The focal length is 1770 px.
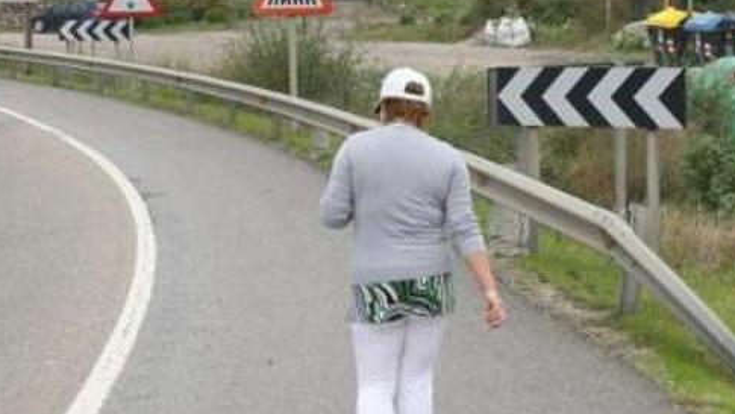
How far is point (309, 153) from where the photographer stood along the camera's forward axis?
75.0ft

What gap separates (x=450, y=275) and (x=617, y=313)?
4.57 m

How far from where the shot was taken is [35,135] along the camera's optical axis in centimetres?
2723

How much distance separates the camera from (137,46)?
53165 mm

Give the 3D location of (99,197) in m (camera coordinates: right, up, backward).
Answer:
(-2.87, 0.10, -18.87)

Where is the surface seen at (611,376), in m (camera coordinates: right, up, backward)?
(1.30, -0.90, -9.52)

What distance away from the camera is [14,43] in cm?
5799

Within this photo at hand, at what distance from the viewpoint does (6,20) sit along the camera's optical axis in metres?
65.4

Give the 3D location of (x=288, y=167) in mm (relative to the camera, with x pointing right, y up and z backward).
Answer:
(-959, 479, -21507)

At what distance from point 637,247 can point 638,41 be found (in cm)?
3731

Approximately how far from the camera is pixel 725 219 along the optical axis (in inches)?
675

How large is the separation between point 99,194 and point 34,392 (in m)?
9.99

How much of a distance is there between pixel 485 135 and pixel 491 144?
0.21 meters

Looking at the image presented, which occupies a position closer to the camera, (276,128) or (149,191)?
(149,191)

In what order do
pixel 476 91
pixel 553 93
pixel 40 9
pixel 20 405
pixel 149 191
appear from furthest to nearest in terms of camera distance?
pixel 40 9, pixel 476 91, pixel 149 191, pixel 553 93, pixel 20 405

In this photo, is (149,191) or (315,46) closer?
(149,191)

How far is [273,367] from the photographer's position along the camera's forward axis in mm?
9858

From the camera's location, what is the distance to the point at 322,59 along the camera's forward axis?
27.4m

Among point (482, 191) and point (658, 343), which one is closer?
point (658, 343)

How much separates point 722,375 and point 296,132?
15.8 m

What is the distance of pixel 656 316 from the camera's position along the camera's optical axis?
1116cm

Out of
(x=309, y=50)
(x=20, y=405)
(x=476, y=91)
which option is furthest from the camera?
(x=309, y=50)

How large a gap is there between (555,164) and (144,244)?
19.4ft
